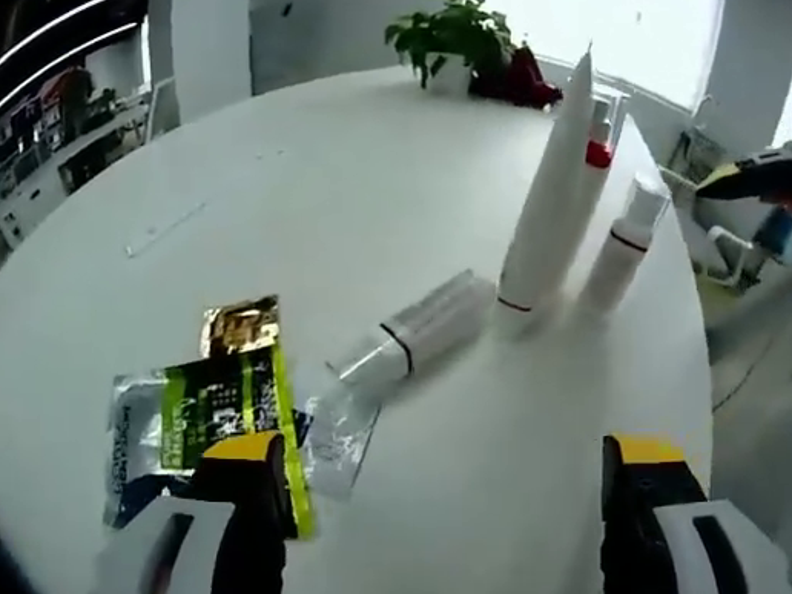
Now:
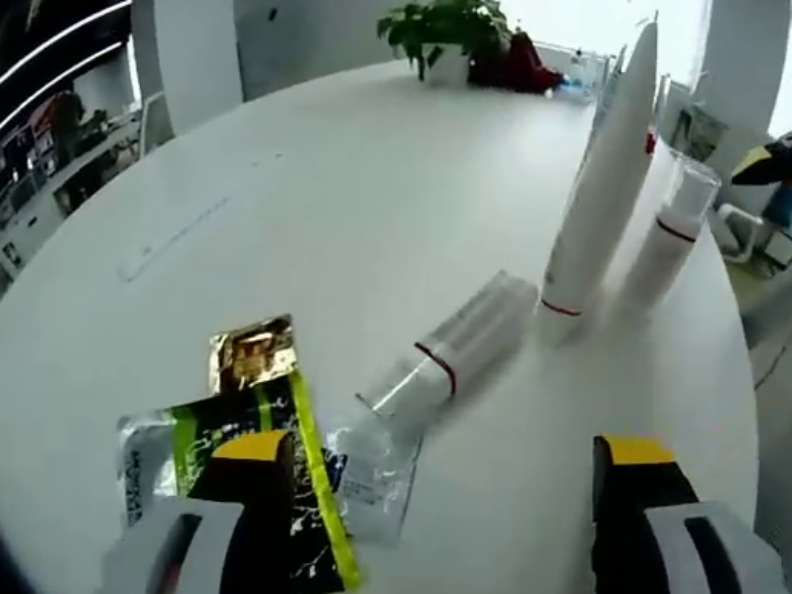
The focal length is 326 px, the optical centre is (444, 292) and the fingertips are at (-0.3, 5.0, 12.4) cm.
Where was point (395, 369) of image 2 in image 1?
[361, 344]
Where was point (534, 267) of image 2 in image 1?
[496, 268]
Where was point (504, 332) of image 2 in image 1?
[461, 322]
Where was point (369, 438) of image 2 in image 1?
[335, 406]
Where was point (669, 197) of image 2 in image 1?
[623, 209]
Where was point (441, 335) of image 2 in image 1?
[403, 319]
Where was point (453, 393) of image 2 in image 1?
[410, 371]
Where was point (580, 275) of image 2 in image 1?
[533, 275]
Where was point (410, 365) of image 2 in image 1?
[375, 342]
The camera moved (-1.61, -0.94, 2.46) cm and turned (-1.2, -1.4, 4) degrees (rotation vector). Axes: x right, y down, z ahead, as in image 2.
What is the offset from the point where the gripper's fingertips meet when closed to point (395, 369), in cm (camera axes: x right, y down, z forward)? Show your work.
Match in image 1: (361, 344)
Lens distortion: small
Without the rotation = (361, 344) rotated by (1.2, 1.4, -4) degrees = (373, 342)
Shift in y = 342 - 369 = -27 px
Pixels from centre = 342 - 292 = 50 px
Depth = (focal length · move down - pixels from centre · move ahead) / shift = (326 · (-0.94) - 50 · 2.46) / (-27) = (-306.44 - 123) / (-27) = -429.44 / (-27) = 15.9 cm
Right of the camera = (x - centre x) · depth / focal length = (395 - 444) · 15.9 / 326 = -2.4 cm
Down from the camera = (y - centre y) · depth / focal length = (369 - 292) · 15.9 / 326 = 3.8 cm
From the fingertips = (right, down, depth) - fingertips = (-2.4, 3.8, 15.9) - (-0.3, 5.0, 12.4) = (-2.1, -1.2, 3.5) cm
Between the fingers? no
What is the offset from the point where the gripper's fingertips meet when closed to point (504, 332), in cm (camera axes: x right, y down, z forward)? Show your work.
Match in image 1: (461, 322)
Lens distortion: small
Without the rotation = (461, 322) rotated by (1.2, 1.4, -4) degrees = (471, 314)
Shift in x = 471 - 504 = -33 px
Pixels from centre = 471 - 444 = 27 px
Depth = (focal length · move right - pixels from centre · move ahead) / shift = (326 · (-1.61) - 27 · 2.46) / (-33) = (-524.86 - 66.42) / (-33) = -591.28 / (-33) = 17.9 cm
Right of the camera = (x - centre x) · depth / focal length = (504 - 444) · 17.9 / 326 = 3.3 cm
Down from the camera = (y - centre y) · depth / focal length = (332 - 292) · 17.9 / 326 = 2.2 cm
From the fingertips = (right, down, depth) - fingertips = (3.3, 2.2, 17.9) - (-0.3, 5.0, 12.4) = (3.6, -2.8, 5.5) cm
Between the fingers? no
